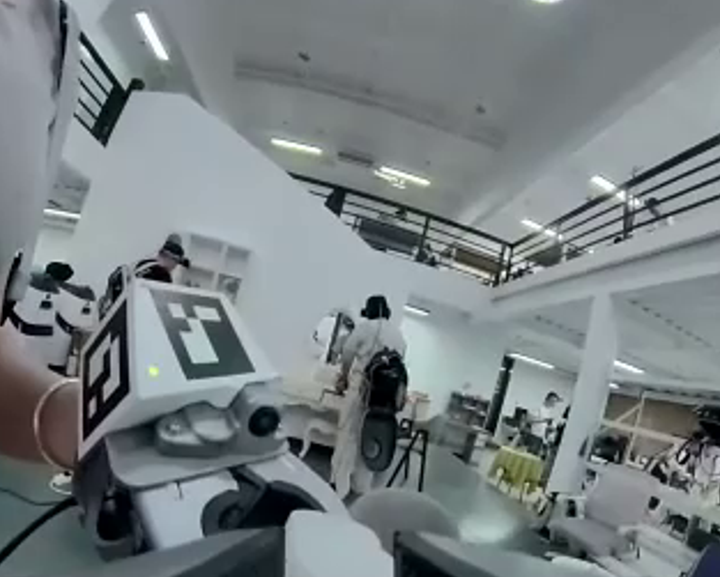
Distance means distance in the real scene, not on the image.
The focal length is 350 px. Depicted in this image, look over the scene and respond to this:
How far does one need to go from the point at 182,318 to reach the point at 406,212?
6080 millimetres

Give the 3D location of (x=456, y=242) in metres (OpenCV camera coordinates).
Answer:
(1.634, -0.804, 5.946)

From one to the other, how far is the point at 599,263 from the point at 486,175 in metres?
3.13

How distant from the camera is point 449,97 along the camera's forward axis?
15.420 feet

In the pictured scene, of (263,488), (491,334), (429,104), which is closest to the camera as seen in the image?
(263,488)

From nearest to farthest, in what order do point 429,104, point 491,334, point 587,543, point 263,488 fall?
point 263,488, point 587,543, point 429,104, point 491,334

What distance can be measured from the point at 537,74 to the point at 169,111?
14.054 ft

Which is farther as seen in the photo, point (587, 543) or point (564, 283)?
point (564, 283)

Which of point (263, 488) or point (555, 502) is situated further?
point (555, 502)

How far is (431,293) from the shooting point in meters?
5.59

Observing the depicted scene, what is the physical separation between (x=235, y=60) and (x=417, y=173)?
138.57 inches

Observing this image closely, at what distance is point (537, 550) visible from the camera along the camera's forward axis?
6.908 feet

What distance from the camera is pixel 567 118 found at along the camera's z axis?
4077 millimetres

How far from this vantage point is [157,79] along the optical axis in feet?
15.49

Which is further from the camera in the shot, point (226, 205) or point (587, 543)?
point (226, 205)

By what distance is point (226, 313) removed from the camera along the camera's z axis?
18.9 centimetres

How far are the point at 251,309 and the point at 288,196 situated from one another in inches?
51.20

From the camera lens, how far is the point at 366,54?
447.6 centimetres

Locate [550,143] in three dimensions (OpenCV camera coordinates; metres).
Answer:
(2.561, -2.036, 4.450)

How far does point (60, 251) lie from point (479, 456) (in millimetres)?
6663

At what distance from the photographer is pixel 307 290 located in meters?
3.63

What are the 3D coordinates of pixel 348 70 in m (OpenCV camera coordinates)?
(-0.130, -3.152, 4.801)

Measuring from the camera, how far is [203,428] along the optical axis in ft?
0.45
